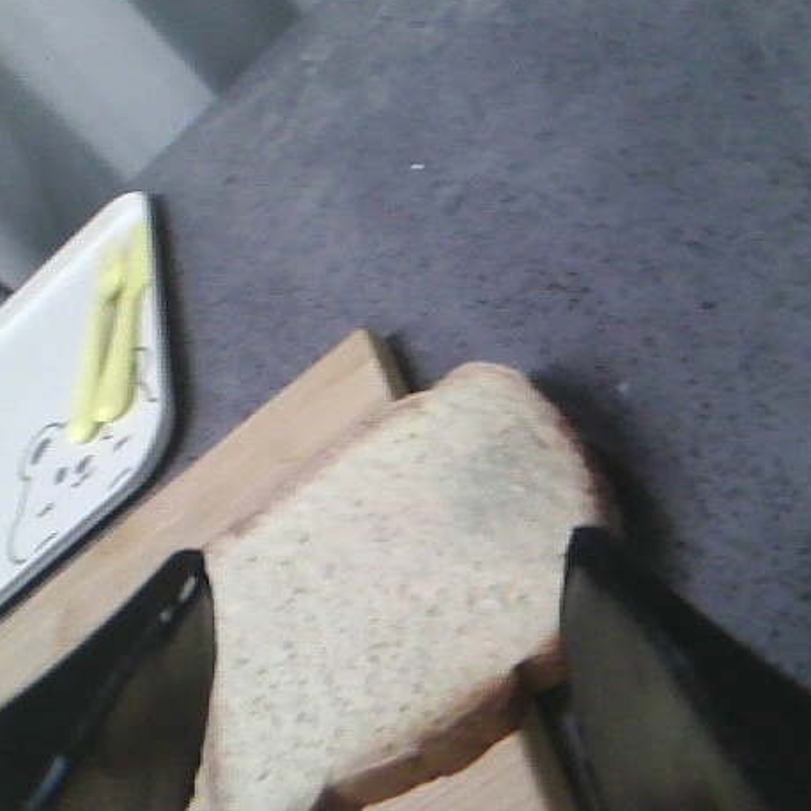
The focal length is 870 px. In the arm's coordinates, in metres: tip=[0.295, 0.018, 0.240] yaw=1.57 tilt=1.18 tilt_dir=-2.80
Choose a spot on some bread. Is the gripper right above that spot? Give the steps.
Bread: pixel (388, 597)
Where the gripper would land: (778, 799)
Error right in the picture: about -0.078 m
Error up in the picture: about 0.058 m
Picture right, in the arm's axes = (cos(yaw), sin(yaw)) = (cos(1.57), sin(1.57)) = (0.001, 1.000)
Picture up, in the arm's axes = (-sin(yaw), cos(yaw)) = (-1.000, 0.001)
Move = error right * picture right + error up * picture up = -0.078 * (0.001, 1.000) + 0.058 * (-1.000, 0.001) = (-0.058, -0.078) m
New position = tip + move = (0.295, 0.018) + (-0.058, -0.078) = (0.237, -0.060) m
Length of the move = sqrt((-0.058)^2 + (-0.078)^2) = 0.097 m
Lined up (within 0.02 m)? 0.097 >= 0.02, so no
